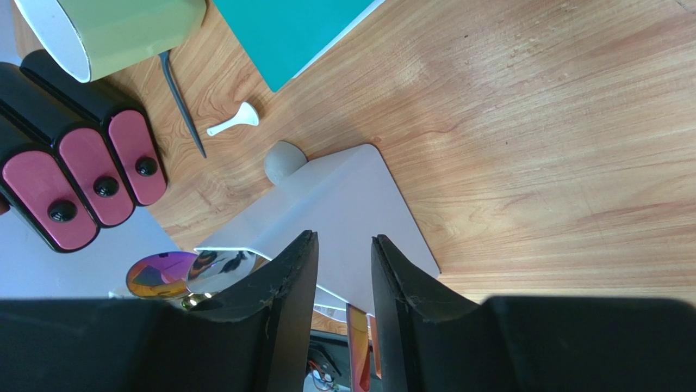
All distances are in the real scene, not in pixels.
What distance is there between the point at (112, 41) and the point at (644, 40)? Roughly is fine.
I'd say 31 cm.
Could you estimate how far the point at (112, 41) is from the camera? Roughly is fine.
Approximately 24 cm.
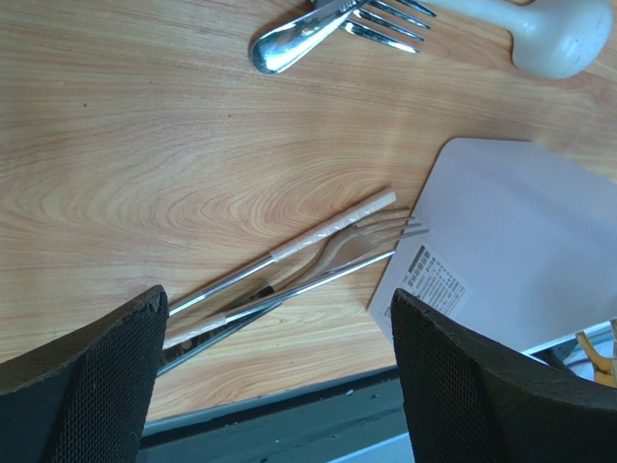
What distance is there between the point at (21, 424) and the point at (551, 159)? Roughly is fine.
I'd say 30 cm.
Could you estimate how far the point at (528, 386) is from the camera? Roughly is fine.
Approximately 7 cm.
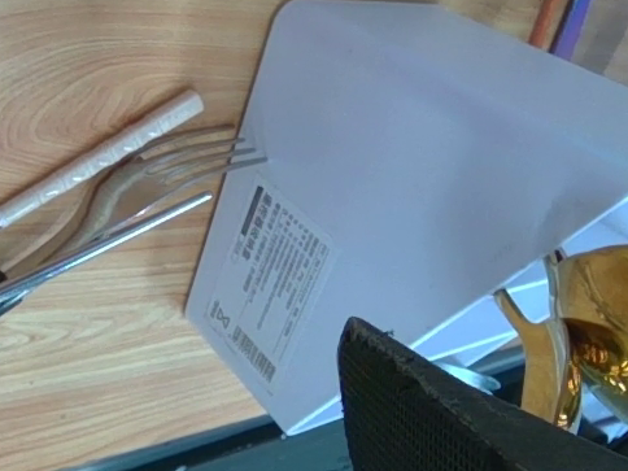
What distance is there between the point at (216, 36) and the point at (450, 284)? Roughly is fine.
I'd say 11 cm.
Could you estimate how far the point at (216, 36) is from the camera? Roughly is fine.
Approximately 28 cm.
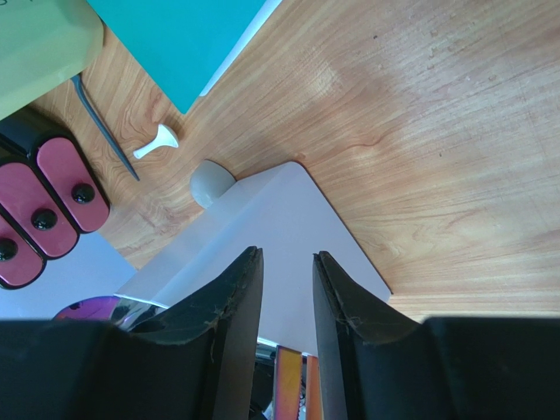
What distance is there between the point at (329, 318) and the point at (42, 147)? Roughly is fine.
I'd say 51 cm.
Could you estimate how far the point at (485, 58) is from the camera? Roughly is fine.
Approximately 15 cm.
